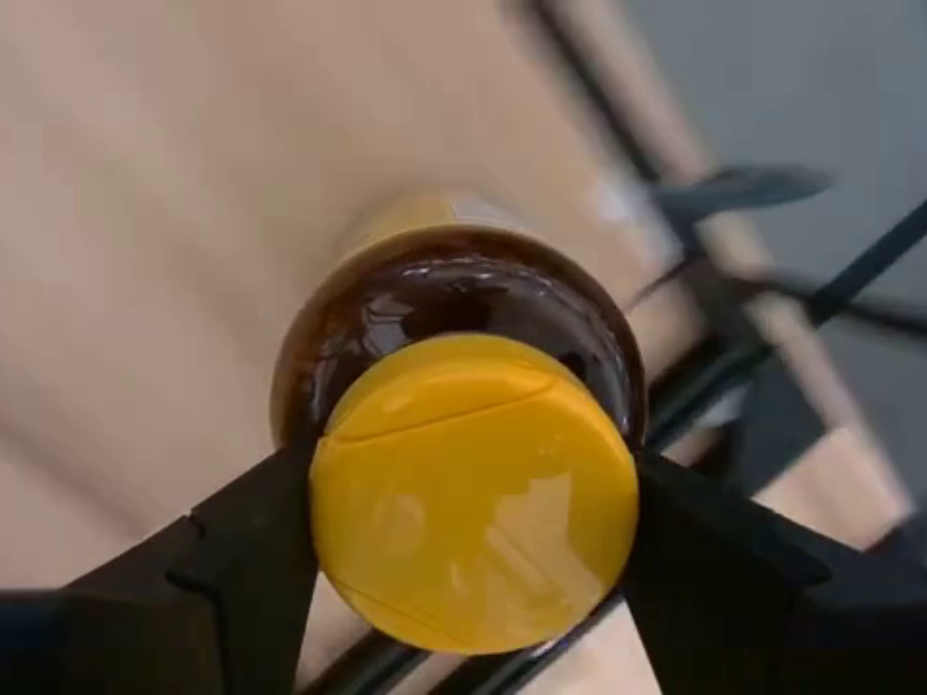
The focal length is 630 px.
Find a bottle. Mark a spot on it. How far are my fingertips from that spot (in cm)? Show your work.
Where the fingertips would meet: at (466, 460), depth: about 10.9 cm
Bottle: at (458, 379), depth: about 8.3 cm
Forward = object depth - fingertip depth = 8.3 - 10.9 = -2.6 cm
Right of the fingertips: about -0.4 cm
Down from the fingertips: about -1.5 cm
Total distance = sqrt(forward^2 + right^2 + down^2) = sqrt((-2.6)^2 + (-0.4)^2 + (-1.5)^2) = 3.0 cm
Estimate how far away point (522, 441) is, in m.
0.08
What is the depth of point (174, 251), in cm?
20.8
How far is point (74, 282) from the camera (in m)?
0.20
